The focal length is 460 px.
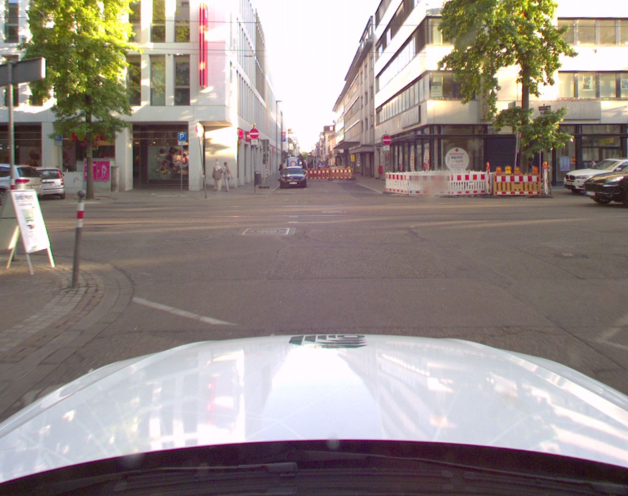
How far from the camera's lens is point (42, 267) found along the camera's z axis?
24.2 feet

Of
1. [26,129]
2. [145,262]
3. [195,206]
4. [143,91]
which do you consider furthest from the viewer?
[26,129]

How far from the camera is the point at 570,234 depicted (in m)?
9.97

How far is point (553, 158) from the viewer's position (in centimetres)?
2605

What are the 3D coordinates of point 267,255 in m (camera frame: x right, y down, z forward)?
(-0.78, 0.10, 8.01)

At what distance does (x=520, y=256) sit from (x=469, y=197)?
47.1ft

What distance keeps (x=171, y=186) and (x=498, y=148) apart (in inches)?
785

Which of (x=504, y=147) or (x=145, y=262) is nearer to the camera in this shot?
(x=145, y=262)

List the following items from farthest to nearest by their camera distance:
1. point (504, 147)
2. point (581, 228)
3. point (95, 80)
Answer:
point (504, 147) > point (95, 80) > point (581, 228)

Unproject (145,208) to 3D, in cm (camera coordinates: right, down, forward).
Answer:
(-623, -147, 1717)

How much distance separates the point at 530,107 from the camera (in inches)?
840

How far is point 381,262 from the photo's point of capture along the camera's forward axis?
24.0 ft

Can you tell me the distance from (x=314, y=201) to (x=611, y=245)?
12.7 m

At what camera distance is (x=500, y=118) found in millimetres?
21986

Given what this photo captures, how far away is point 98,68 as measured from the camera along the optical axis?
1940 cm

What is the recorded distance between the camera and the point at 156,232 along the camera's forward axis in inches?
434

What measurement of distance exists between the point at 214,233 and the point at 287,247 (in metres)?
2.71

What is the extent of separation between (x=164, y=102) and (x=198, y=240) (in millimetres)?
18351

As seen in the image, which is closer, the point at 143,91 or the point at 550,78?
the point at 550,78

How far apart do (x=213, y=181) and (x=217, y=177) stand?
3.77m

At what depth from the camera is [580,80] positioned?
25561 millimetres

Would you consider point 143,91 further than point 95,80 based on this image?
Yes

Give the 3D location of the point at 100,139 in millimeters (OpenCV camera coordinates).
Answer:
(-11909, -5961, 25189)
